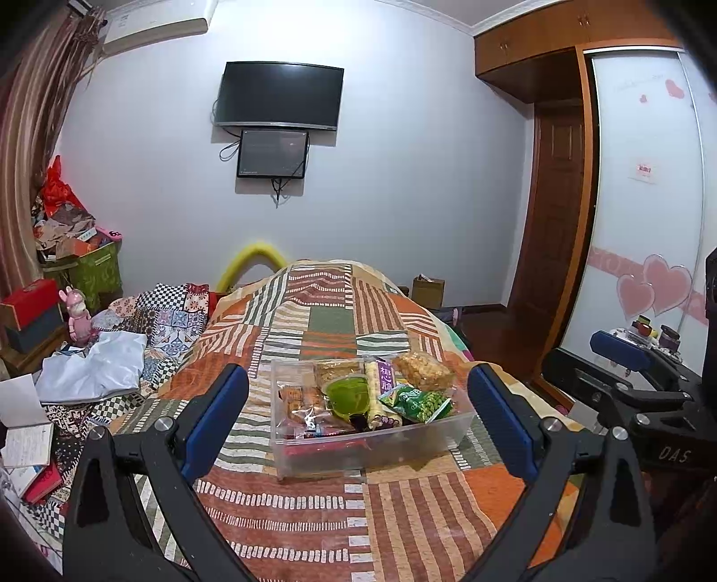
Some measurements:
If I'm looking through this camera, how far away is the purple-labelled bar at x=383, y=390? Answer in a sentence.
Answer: The purple-labelled bar at x=383, y=390 sits about 1.0 ft away.
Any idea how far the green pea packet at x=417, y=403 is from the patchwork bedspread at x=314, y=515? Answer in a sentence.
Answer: They're about 0.6 ft apart.
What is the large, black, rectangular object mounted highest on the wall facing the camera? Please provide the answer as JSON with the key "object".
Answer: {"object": "television"}
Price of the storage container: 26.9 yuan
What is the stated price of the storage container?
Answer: 26.9 yuan
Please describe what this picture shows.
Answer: The picture shows a bedroom in which a clear plastic container of packaged items rests on a bed with a patterned cover, with dark gripper arms in the foreground and screens mounted on the far wall.
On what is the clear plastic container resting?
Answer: The clear plastic container is resting on the bed with the patterned cover.
